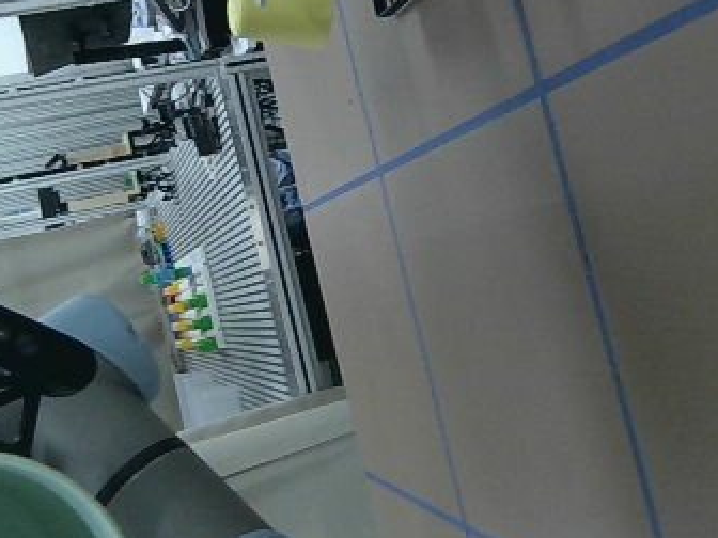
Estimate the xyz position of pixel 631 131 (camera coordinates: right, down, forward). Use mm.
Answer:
(178, -91, 664)

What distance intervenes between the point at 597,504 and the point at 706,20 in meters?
0.415

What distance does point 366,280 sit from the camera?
4.123ft

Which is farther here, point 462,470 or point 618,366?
point 462,470

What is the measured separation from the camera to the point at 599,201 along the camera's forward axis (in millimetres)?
722

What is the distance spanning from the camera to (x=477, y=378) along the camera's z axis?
0.982 metres

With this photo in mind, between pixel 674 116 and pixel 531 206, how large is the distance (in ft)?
0.670

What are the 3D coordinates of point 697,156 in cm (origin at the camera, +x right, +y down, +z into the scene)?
(20.1, -6.8, 60.9)

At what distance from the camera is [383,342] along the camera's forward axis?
1.253 metres

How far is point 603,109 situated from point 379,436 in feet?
2.473

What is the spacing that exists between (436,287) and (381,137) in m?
0.182

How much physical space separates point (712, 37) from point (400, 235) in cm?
57.2

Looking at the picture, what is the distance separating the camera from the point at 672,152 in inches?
24.89

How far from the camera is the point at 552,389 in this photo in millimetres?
849

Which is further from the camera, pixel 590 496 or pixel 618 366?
pixel 590 496

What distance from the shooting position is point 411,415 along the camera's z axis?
1.202m

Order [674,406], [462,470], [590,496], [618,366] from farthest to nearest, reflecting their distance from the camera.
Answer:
[462,470] > [590,496] > [618,366] > [674,406]

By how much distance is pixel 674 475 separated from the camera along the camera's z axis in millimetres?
722

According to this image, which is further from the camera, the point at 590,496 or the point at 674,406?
the point at 590,496

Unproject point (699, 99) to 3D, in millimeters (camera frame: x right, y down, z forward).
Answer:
(198, -100, 589)

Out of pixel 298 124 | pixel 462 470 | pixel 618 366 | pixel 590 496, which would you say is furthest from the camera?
pixel 298 124

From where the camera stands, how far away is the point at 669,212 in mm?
653

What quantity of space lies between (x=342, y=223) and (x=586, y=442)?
0.561 meters
